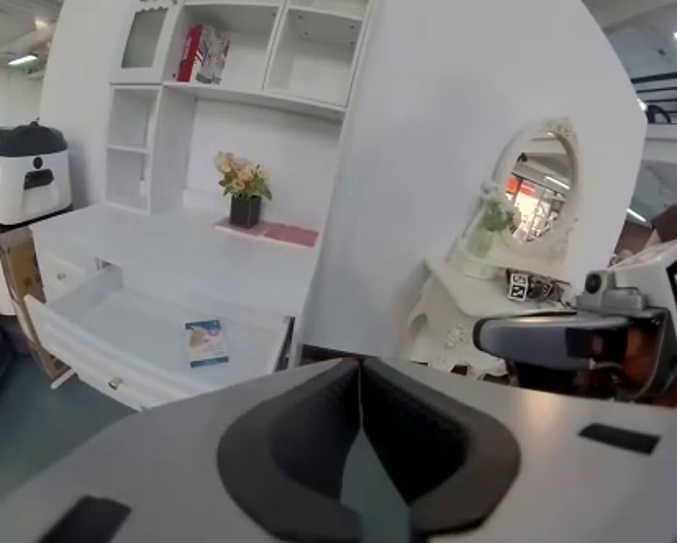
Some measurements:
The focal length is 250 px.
How far off is the packet seen at <209, 342> from whoever took this picture?
Approximately 56.3 centimeters.
Which one is less deep in the scene, point <500, 309> or point <520, 156>?
point <500, 309>
Given 160 centimeters, is point <522, 235> nearer the camera than that?
yes
Ranking point <499, 130> and point <520, 225> by distance from the camera, which comes out farther?
It's point <520, 225>.
I'm wondering how far point <469, 68> is from the packet seen at <209, 342>.
Estimated: 139.1 centimeters.
What distance is point <469, 68> from the camera at?
It's 78.1 centimeters away.
How much distance separates the camera from point <171, 228>?
Roughly 82.6 centimeters from the viewpoint.
